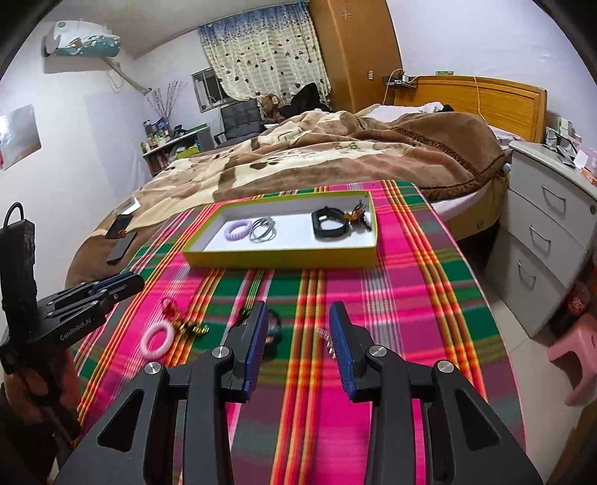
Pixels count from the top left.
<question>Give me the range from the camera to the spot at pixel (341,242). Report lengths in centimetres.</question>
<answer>31.4 centimetres</answer>
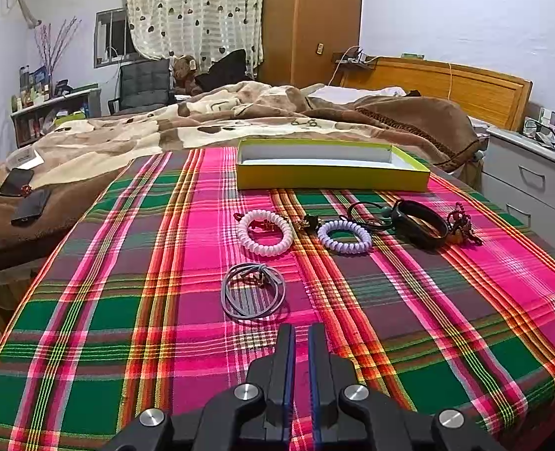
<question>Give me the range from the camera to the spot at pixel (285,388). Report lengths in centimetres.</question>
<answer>7.8 centimetres</answer>
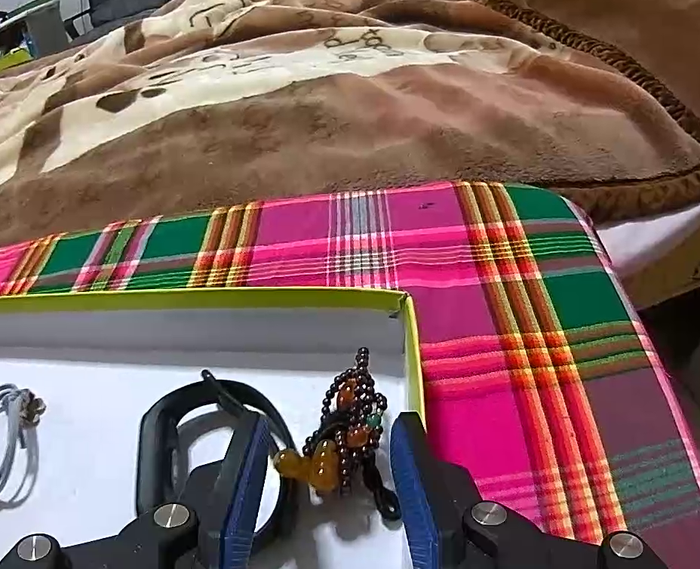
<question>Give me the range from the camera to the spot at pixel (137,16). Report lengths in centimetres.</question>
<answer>170.9 centimetres</answer>
